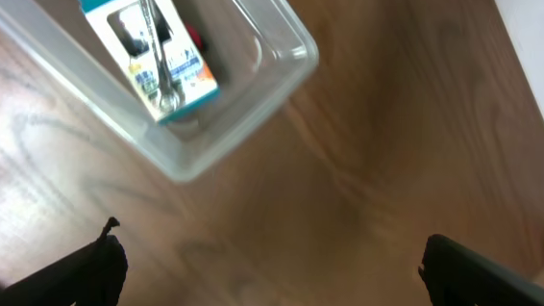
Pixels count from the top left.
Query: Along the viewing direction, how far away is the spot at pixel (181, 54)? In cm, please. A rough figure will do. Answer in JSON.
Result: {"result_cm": 32}
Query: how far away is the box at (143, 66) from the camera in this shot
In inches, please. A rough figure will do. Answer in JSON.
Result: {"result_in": 12}
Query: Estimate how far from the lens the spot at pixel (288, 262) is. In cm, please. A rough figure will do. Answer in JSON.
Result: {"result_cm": 46}
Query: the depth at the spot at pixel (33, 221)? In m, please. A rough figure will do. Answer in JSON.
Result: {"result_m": 0.36}
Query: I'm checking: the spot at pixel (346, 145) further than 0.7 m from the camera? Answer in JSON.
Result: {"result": false}
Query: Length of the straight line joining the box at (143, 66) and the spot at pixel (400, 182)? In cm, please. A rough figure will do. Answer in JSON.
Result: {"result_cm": 39}
